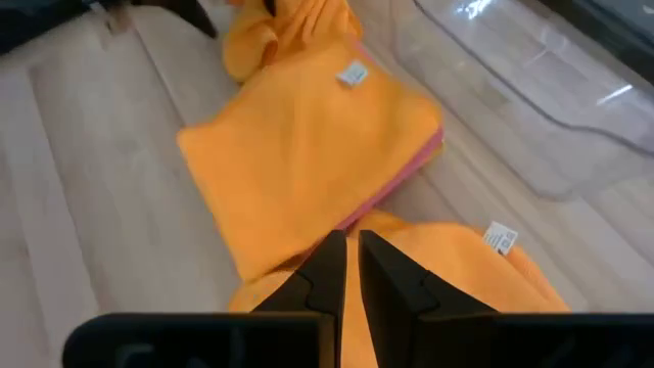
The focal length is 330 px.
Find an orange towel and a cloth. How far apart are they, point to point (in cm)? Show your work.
Orange towel: at (312, 143), depth ~ 27.6 cm
Cloth: at (505, 280), depth ~ 22.4 cm
Difference across the image ~ 16.6 cm
Depth difference = 27.6 - 22.4 = 5.2 cm
Straight-line distance = sqrt(difference across the image**2 + depth difference**2) = sqrt(16.6**2 + 5.2**2) = 17.4 cm
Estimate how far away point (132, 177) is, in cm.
33.5
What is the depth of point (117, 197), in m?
0.327
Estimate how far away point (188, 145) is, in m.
0.293
